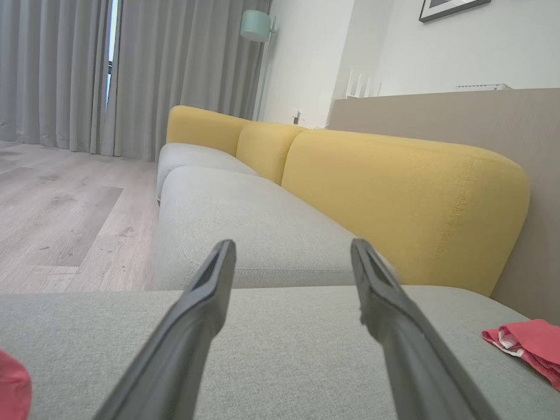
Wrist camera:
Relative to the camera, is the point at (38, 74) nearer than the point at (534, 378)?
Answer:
Nope.
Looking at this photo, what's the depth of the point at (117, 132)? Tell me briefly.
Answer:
3.13 metres from the camera.
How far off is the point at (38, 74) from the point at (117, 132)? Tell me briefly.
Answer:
About 0.80 metres.
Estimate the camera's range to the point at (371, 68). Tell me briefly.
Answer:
About 1.89 metres.
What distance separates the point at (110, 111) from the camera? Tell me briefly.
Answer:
Around 3.06 metres.
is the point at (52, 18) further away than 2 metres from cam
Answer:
Yep.
